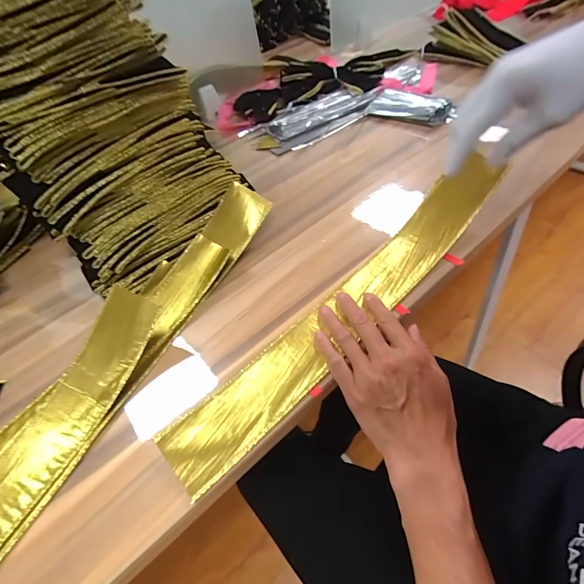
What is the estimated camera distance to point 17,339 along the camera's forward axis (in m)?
0.39

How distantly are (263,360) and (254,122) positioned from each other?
53.6 cm

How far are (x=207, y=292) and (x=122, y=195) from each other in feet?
0.55

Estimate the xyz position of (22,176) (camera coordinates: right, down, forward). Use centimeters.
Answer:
(-28.4, -12.2, 35.5)

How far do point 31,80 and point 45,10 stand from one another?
0.09 metres

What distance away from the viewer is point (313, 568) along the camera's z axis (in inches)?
20.83

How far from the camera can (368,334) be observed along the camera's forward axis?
11.57 inches

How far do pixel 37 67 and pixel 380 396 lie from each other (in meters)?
0.46

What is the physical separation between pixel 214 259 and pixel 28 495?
266 mm

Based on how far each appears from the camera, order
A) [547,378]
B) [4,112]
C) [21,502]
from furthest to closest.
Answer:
[547,378] → [4,112] → [21,502]

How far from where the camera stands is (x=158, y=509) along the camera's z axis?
0.834 ft

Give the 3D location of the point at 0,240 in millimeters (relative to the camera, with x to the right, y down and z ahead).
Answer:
(-494, -88, 572)

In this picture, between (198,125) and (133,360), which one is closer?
(133,360)

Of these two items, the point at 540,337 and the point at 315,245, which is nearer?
the point at 315,245

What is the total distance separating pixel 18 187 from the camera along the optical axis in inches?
14.26

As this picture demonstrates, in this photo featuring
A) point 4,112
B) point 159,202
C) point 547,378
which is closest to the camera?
point 4,112

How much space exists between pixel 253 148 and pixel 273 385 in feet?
1.53

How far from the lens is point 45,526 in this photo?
25.7 cm

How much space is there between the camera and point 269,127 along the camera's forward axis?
0.63 metres

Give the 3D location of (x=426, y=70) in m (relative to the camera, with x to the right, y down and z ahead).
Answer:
(0.286, -0.469, 0.714)

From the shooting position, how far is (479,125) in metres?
0.29

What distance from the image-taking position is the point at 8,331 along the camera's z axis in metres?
0.41
